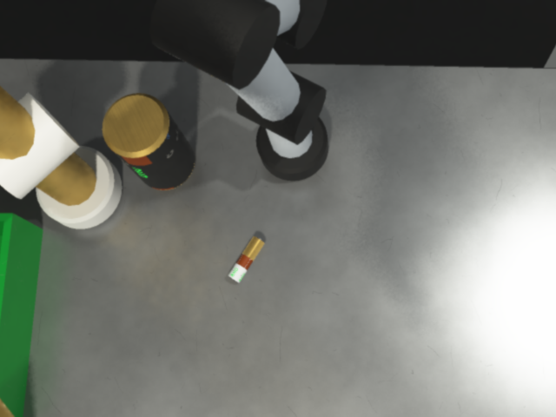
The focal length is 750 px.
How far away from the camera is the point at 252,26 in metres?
0.45

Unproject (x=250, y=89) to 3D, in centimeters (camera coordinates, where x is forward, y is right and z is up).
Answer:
(55.9, -2.0, 8.8)

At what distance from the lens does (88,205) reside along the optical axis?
794 millimetres

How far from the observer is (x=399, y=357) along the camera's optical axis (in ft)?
2.47

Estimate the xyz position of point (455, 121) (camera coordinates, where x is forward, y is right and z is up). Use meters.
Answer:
(0.809, 0.191, 0.094)

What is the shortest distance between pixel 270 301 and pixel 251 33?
384 mm

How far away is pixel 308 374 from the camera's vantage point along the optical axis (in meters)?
0.76

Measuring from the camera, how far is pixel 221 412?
2.492ft

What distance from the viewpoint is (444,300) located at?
0.76 m

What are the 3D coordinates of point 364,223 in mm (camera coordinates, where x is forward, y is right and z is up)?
(792, 91, -16)

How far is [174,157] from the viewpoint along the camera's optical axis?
75.7cm

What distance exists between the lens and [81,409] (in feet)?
2.54

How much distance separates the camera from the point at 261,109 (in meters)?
0.63

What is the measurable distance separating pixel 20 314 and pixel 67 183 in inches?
5.91

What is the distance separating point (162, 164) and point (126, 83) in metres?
0.16
